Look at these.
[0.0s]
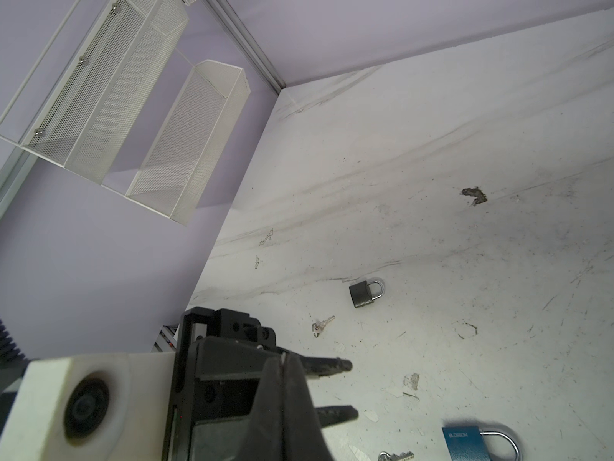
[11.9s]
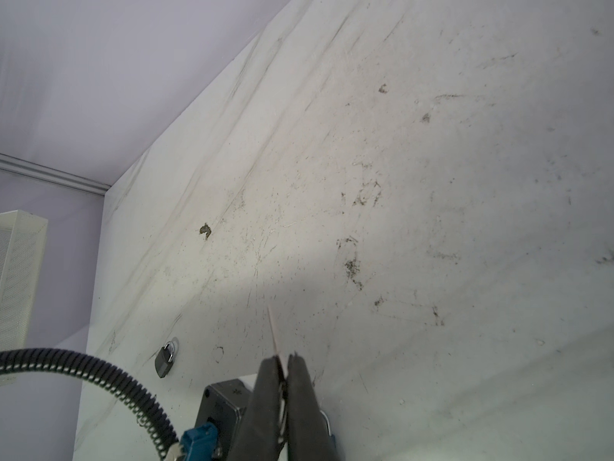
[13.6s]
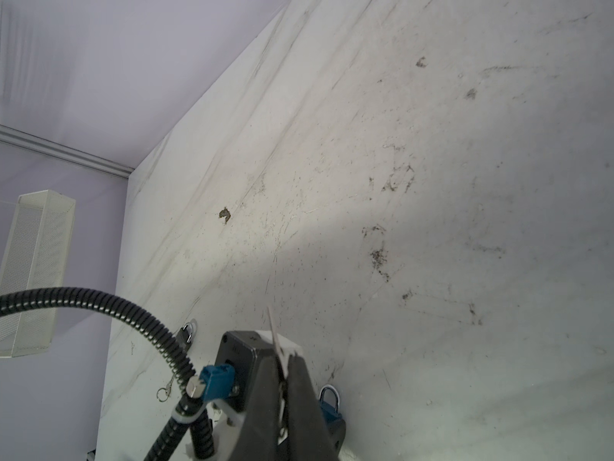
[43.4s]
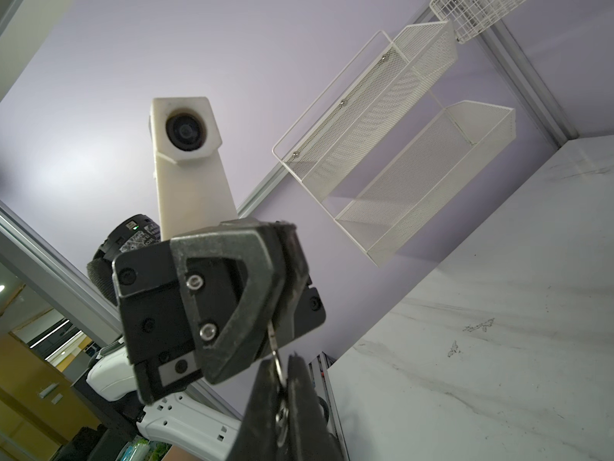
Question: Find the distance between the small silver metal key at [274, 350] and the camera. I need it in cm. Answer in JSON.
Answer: {"result_cm": 9.4}

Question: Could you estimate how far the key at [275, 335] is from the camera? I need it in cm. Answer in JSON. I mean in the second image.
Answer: {"result_cm": 27.5}

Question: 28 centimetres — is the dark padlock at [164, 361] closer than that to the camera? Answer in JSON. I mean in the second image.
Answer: {"result": false}

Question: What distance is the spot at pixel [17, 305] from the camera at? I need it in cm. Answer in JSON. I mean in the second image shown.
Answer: {"result_cm": 46.8}

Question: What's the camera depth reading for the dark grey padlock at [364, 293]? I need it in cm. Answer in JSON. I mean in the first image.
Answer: {"result_cm": 40.1}

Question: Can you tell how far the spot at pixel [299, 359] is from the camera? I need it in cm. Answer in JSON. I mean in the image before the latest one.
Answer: {"result_cm": 9.1}

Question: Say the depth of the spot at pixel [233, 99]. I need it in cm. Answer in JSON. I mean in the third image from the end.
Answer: {"result_cm": 41.4}

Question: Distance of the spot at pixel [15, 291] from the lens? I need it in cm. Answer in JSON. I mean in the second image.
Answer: {"result_cm": 46.7}

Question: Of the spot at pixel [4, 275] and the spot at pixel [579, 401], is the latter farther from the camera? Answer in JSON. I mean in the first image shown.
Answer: {"result": false}

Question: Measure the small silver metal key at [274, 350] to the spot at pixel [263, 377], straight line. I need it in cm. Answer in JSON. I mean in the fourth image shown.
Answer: {"result_cm": 1.3}

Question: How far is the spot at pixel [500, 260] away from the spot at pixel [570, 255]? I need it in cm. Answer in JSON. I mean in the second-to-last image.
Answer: {"result_cm": 3.2}

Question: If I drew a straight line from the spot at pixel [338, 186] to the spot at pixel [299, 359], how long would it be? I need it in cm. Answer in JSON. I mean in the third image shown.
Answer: {"result_cm": 20.6}

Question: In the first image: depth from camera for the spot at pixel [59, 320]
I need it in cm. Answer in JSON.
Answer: {"result_cm": 46.4}

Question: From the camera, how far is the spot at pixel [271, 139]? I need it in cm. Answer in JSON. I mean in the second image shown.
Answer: {"result_cm": 34.4}

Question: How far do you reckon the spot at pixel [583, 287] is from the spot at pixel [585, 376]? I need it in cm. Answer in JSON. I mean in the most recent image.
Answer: {"result_cm": 11.7}

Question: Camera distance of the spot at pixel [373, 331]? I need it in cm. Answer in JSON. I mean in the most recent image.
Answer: {"result_cm": 61.0}

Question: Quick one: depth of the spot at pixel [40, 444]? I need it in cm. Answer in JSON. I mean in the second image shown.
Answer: {"result_cm": 53.7}

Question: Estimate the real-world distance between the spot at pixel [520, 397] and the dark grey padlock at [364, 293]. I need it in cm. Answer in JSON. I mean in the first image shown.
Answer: {"result_cm": 18.4}

